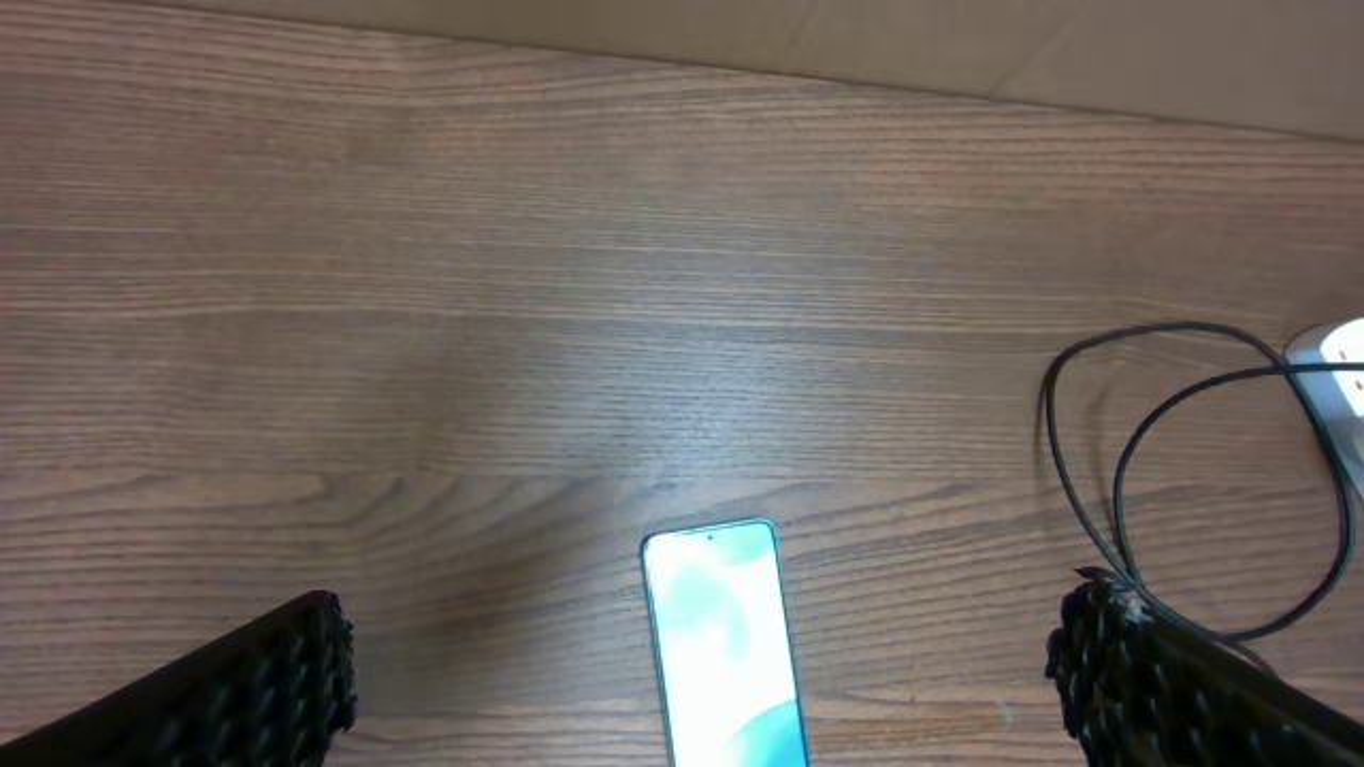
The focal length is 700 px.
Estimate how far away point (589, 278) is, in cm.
40.2
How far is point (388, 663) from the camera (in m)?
0.359
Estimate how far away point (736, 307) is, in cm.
41.6
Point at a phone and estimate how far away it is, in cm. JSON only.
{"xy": [712, 565], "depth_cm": 38.6}
